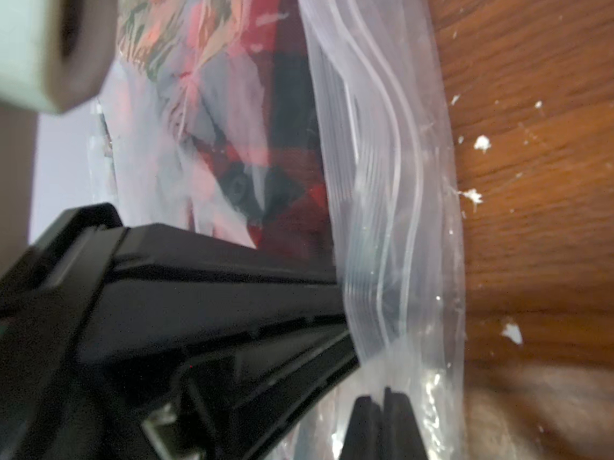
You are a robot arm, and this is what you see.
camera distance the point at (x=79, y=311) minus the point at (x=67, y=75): 1.1 inches.
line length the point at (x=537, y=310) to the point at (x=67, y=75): 4.8 inches.
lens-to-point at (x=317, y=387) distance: 5.0 inches.
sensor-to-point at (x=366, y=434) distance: 3.1 inches.
